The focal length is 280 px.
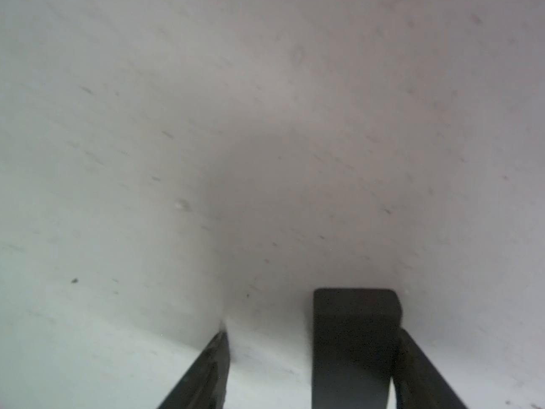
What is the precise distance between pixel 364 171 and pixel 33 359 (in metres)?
0.128

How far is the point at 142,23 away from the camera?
2.50 inches

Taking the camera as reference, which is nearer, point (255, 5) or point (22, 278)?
point (255, 5)

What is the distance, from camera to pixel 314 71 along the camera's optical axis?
6.2cm

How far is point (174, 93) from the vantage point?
0.227 ft

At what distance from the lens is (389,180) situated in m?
0.071

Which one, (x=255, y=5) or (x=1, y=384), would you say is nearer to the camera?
(x=255, y=5)

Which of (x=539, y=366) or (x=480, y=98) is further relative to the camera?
(x=539, y=366)

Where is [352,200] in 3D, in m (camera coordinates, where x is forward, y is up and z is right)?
(0.075, 0.001, 0.022)

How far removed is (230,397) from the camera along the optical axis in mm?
114

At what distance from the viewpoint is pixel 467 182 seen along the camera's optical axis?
68mm

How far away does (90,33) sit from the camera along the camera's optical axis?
66 mm

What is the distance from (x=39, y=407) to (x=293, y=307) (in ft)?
0.354

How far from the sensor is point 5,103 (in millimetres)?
75

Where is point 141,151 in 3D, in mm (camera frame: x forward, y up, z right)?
(77, 13, -32)

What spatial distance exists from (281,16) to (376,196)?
0.047 metres

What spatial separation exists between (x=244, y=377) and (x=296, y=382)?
1.9cm

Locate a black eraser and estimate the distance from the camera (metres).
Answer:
(352, 355), 0.084 metres

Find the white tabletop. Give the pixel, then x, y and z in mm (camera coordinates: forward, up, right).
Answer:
(306,109), at (66, 21, 8)
